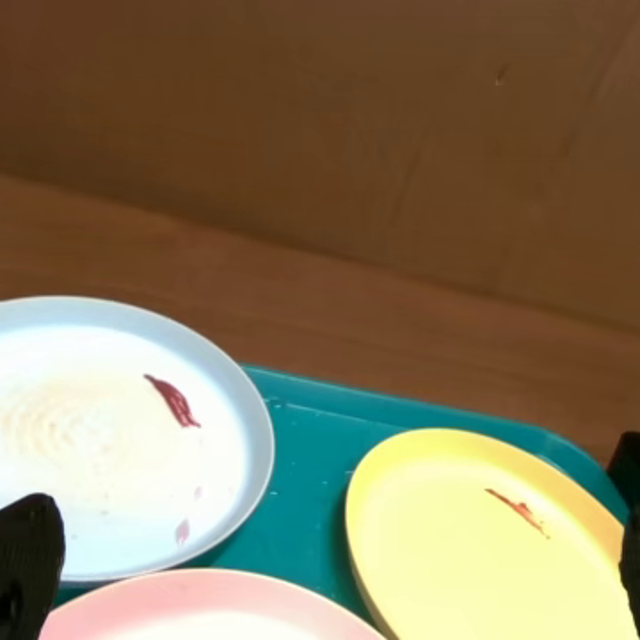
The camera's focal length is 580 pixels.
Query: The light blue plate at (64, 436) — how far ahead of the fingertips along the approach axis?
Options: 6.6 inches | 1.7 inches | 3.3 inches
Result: 6.6 inches
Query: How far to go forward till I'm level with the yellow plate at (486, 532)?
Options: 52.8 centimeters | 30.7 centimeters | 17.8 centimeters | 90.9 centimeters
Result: 17.8 centimeters
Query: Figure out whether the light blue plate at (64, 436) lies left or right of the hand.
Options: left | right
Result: left
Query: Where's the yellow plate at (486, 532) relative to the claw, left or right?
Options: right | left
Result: right
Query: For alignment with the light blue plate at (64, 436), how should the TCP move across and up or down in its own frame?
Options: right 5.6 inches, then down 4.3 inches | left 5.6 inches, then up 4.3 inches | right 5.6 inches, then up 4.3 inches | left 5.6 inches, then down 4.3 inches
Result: left 5.6 inches, then down 4.3 inches
